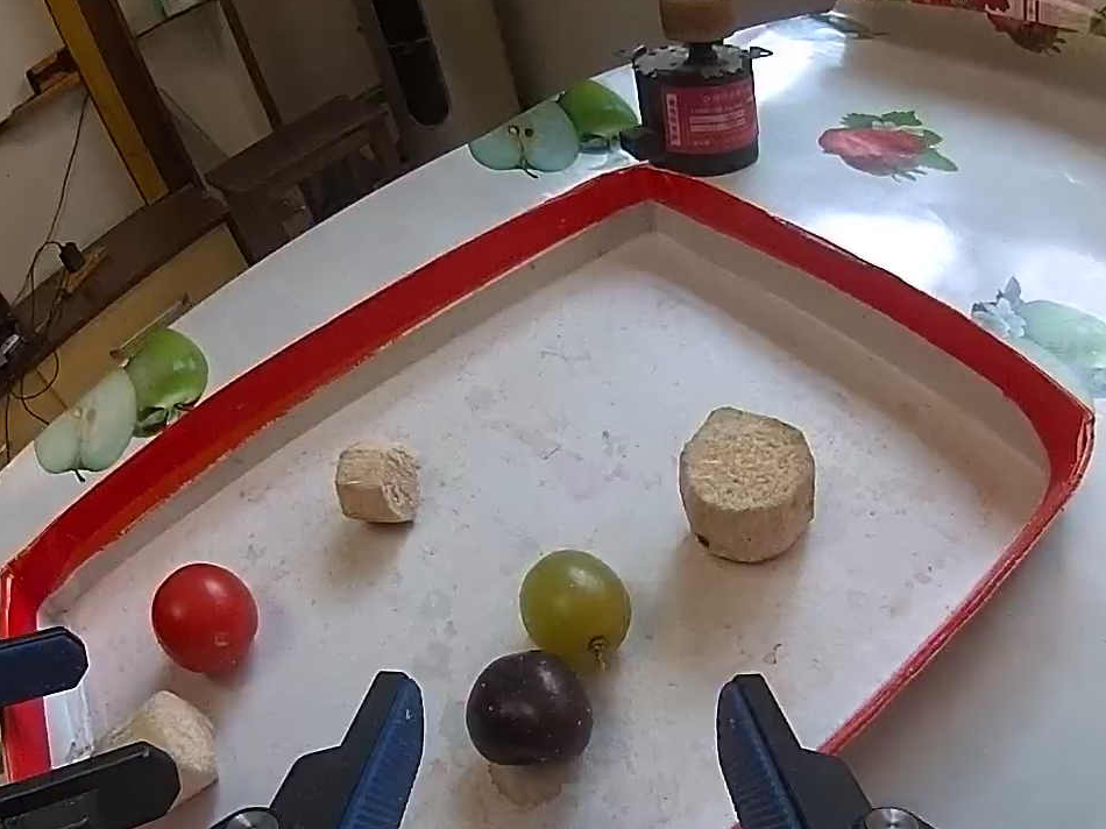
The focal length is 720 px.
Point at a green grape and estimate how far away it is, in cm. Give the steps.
Location: (575, 604)
Edges: (523, 580), (627, 632)
Apparent span = √((627 - 523)² + (632 - 580)²) = 116 px
True span ≈ 2.7 cm
Distance from the camera = focal length · true span / apparent span = 720 · 2.7 / 116 = 16.8 cm
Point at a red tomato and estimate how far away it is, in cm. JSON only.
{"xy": [206, 620], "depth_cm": 17.6}
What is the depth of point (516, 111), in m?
1.84
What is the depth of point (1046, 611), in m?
0.16
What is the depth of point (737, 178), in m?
0.31
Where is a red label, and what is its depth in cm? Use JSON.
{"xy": [704, 120], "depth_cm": 29.3}
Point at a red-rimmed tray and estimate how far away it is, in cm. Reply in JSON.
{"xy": [905, 394], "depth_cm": 20.5}
